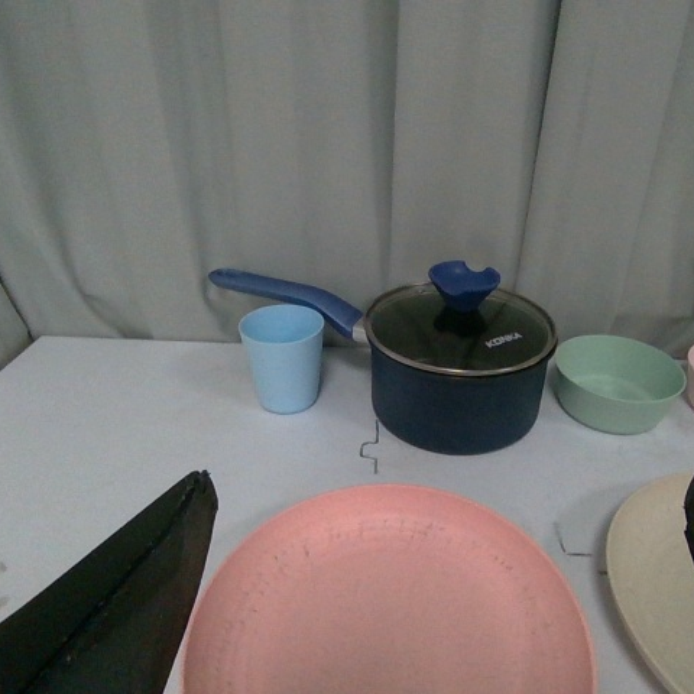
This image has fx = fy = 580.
> Work out how much the end effector should move sideways and vertically to point at the pink plate at <386, 602>.
A: left by 8 mm, up by 257 mm B: left by 8 mm, down by 257 mm
B
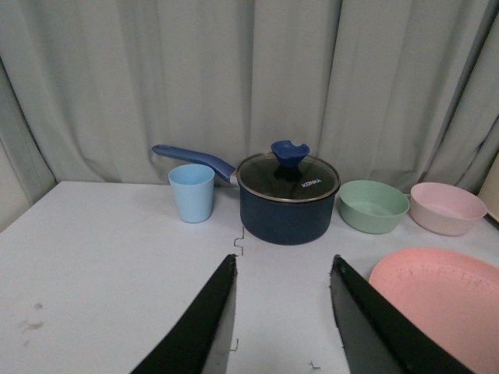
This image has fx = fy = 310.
> Work out how much the end effector should move sideways and vertically to point at the pink plate at <444, 299>.
A: left by 245 mm, up by 252 mm B: right by 245 mm, up by 252 mm C: left by 245 mm, down by 252 mm D: right by 245 mm, down by 252 mm
D
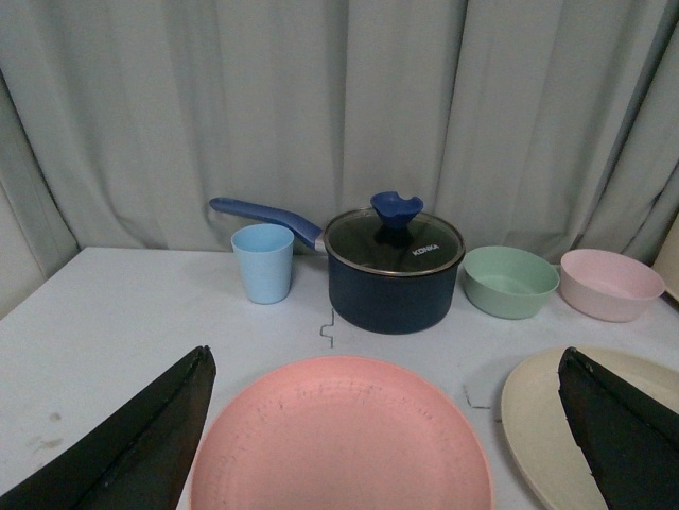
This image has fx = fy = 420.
> Work out how much the end effector should move sideways and vertically to point at the pink plate at <340, 442>.
A: left by 8 mm, up by 256 mm B: left by 8 mm, down by 256 mm
B
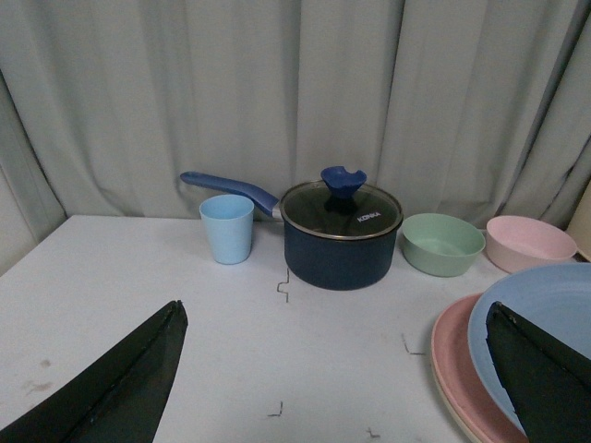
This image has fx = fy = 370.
> Work out how much the end effector should move sideways and vertically to point at the pink plate at <450, 355>.
A: left by 154 mm, down by 240 mm B: right by 154 mm, down by 240 mm C: right by 154 mm, up by 240 mm D: left by 154 mm, up by 240 mm
B
